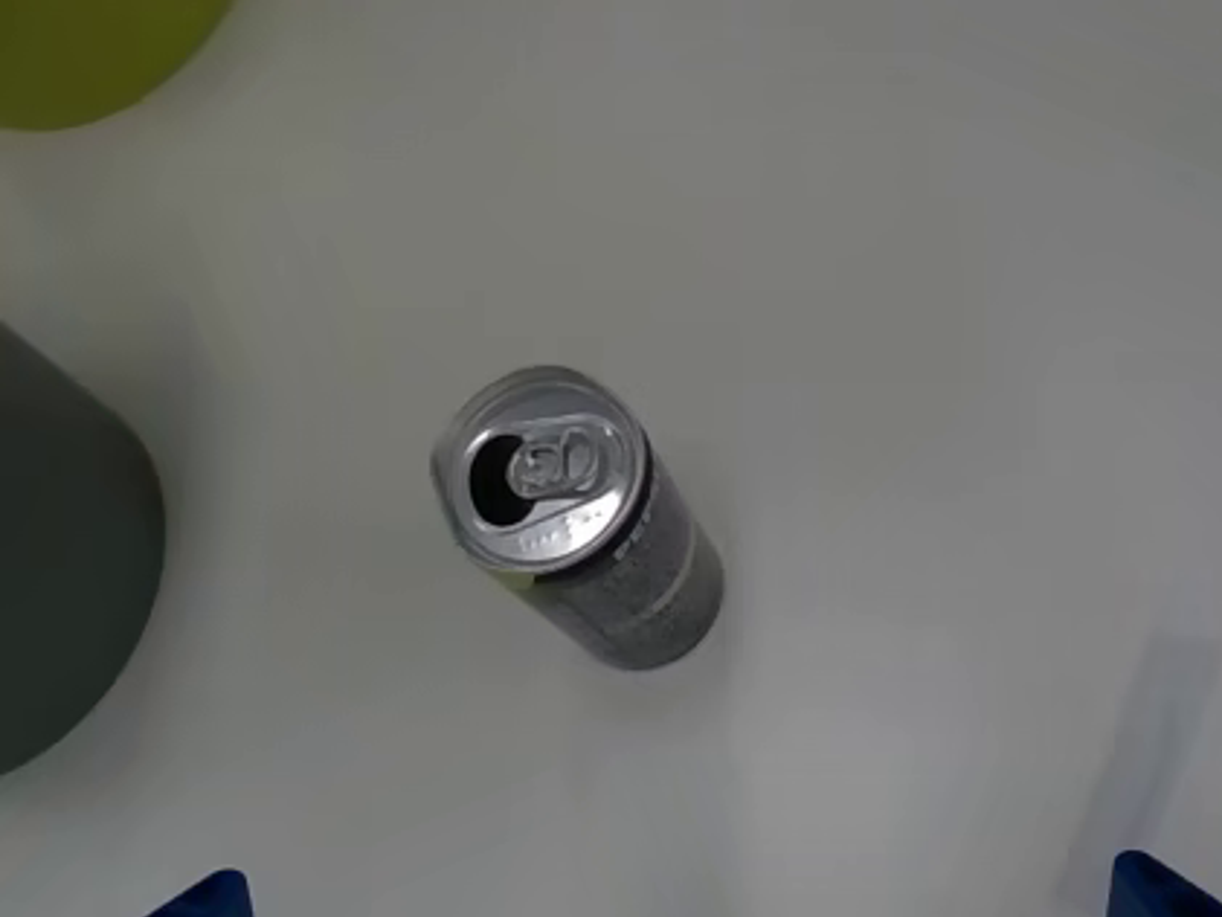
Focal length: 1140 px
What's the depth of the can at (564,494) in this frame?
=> The can at (564,494) sits 26 centimeters from the camera.
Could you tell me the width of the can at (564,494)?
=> To grasp the can at (564,494), the gripper must open about 5 centimeters.
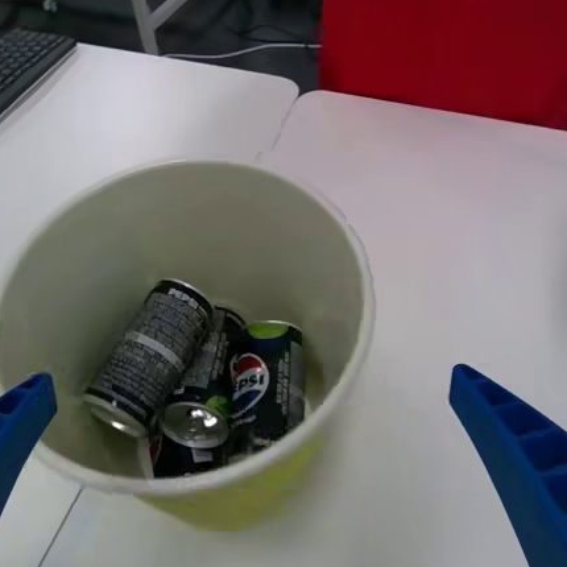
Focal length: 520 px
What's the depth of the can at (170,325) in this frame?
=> The can at (170,325) sits 37 centimeters from the camera.
